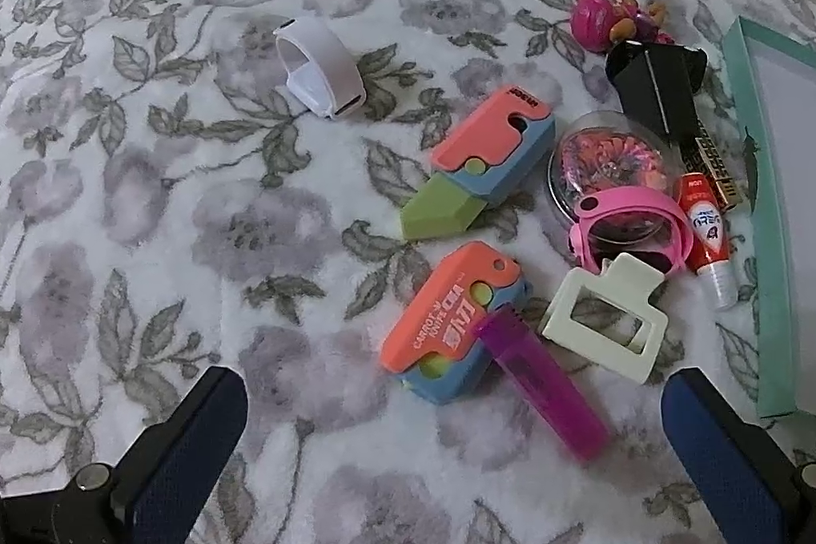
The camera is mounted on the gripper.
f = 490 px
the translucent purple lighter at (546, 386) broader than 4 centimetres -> no
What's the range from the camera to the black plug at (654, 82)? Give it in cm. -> approximately 24.4 centimetres
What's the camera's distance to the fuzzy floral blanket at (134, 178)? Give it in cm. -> approximately 23.2 centimetres
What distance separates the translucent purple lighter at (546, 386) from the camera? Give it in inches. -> approximately 7.5 inches
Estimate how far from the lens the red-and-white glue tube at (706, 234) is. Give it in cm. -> approximately 23.3 centimetres
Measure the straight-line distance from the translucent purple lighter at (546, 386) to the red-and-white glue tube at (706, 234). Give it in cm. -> approximately 12.0 centimetres
